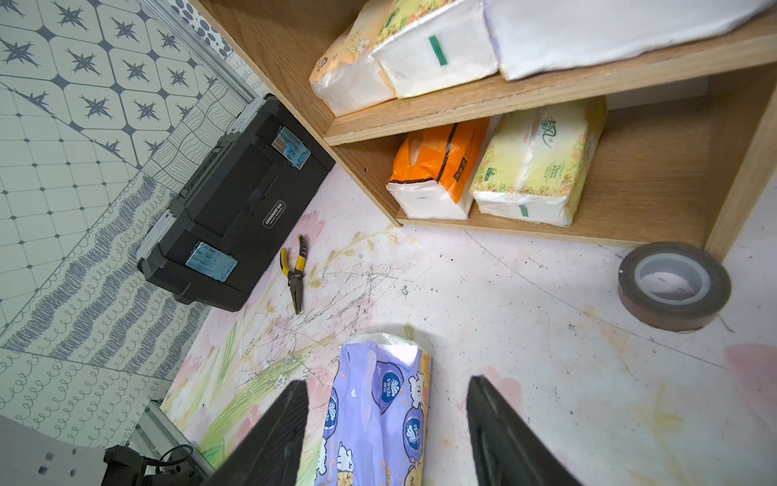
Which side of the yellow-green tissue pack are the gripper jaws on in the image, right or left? Left
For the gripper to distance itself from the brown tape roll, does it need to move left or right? Left
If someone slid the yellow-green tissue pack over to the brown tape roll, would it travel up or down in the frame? Down
